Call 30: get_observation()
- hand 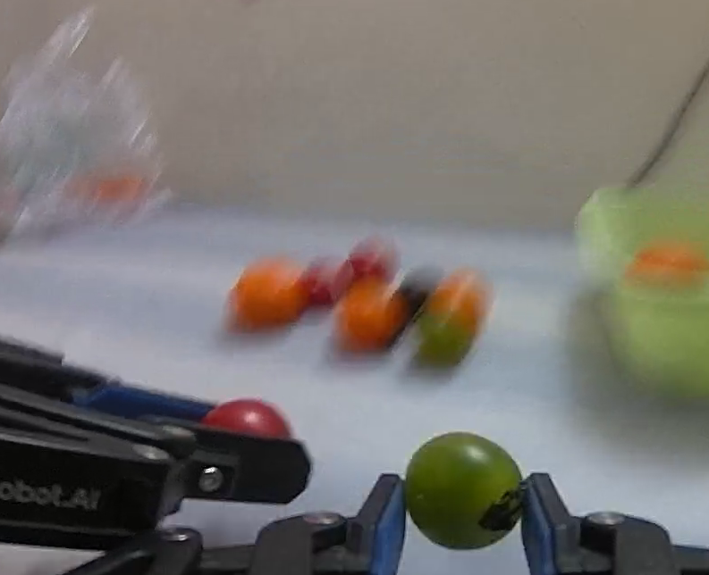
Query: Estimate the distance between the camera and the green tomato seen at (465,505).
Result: ~129 mm
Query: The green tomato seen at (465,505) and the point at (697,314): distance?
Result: ~136 mm
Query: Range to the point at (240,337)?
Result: ~350 mm
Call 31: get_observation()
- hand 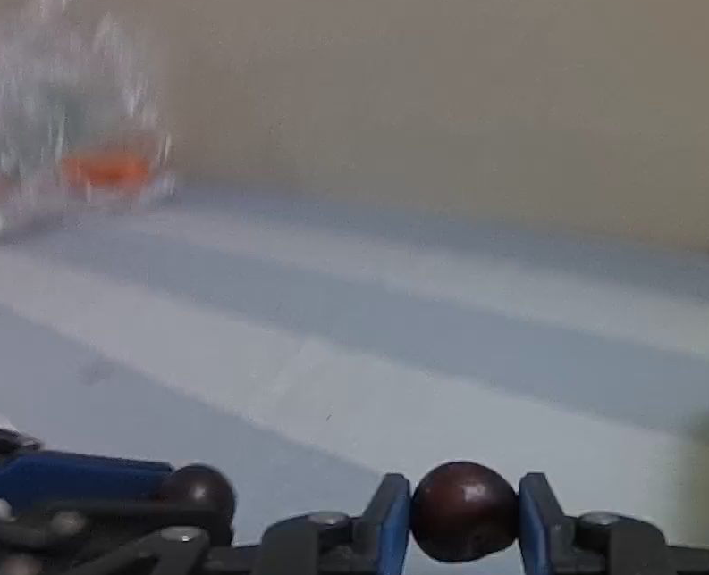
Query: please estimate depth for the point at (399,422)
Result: ~252 mm
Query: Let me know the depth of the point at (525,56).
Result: ~394 mm
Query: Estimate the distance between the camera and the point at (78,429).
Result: ~276 mm
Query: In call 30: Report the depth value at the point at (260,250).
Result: ~512 mm
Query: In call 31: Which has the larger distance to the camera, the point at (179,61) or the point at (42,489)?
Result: The point at (179,61)
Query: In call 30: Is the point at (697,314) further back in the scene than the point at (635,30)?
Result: No
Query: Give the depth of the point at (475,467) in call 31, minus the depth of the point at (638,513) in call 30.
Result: -50 mm
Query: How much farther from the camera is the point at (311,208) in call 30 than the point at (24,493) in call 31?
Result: 502 mm
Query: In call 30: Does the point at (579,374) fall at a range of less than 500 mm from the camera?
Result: Yes
